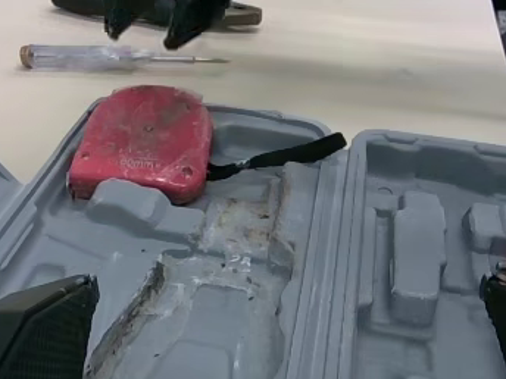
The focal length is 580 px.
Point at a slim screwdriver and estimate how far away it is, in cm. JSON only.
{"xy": [116, 58], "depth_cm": 36.6}
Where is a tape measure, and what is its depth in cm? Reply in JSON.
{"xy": [141, 143], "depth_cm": 26.1}
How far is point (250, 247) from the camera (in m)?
0.234
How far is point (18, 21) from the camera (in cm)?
42.4
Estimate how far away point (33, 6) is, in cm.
44.3
